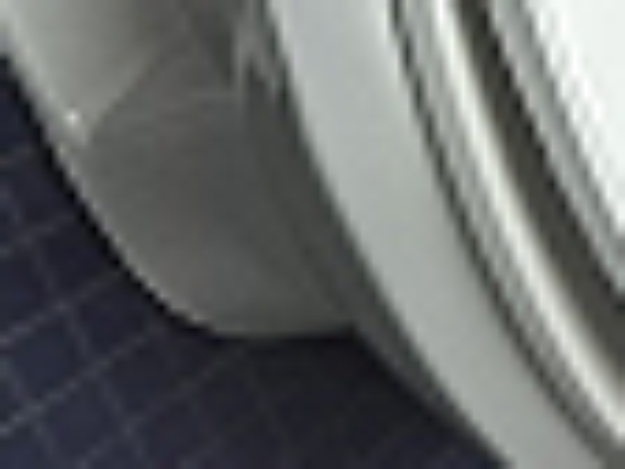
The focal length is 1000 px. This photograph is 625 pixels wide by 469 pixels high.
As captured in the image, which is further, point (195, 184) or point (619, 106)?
point (195, 184)

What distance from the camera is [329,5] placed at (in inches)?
13.47

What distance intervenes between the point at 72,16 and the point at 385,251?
39.3 centimetres

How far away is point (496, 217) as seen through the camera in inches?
13.20

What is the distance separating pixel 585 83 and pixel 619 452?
0.149m

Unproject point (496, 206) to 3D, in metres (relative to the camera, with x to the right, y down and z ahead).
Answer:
(0.063, -0.010, 0.334)

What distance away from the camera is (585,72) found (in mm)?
327

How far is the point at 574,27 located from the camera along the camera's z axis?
326 mm

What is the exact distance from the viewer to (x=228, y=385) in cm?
78.6

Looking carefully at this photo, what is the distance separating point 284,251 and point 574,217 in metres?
0.293

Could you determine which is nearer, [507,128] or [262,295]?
[507,128]

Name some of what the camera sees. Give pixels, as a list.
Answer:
- seat ring (530, 284)

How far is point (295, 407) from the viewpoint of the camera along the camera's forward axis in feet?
2.700

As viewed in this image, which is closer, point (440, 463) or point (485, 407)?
point (485, 407)

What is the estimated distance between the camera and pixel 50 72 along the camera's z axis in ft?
2.242

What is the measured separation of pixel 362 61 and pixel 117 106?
38.2cm

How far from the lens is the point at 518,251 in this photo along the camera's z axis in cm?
33.9

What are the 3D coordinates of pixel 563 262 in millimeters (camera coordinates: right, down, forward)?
(90, 10, 349)
